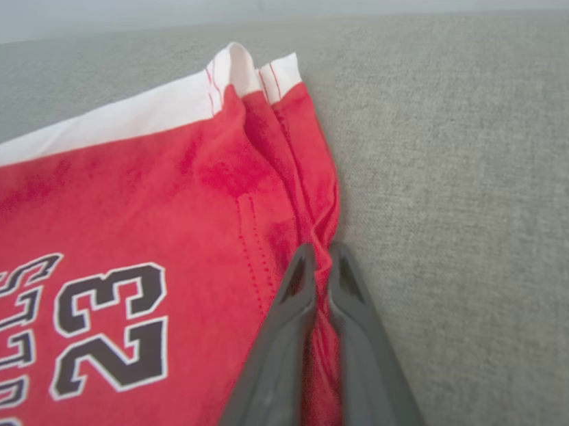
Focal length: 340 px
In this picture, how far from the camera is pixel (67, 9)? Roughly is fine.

471mm.

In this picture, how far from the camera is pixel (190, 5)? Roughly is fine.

390mm.

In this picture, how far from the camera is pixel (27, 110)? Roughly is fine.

211mm.

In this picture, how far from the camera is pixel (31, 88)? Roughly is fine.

230mm.

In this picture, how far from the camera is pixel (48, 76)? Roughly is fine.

232mm.

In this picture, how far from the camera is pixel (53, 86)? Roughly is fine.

220mm.

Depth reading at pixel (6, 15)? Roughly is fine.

528mm.

